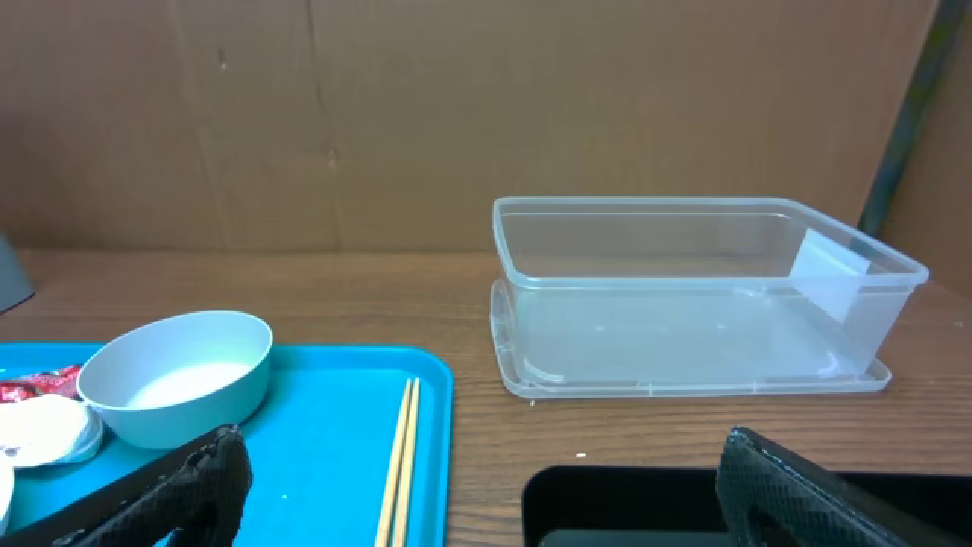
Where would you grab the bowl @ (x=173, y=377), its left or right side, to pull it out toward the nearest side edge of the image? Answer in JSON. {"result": "left"}
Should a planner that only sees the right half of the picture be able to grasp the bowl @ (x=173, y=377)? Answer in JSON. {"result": "no"}
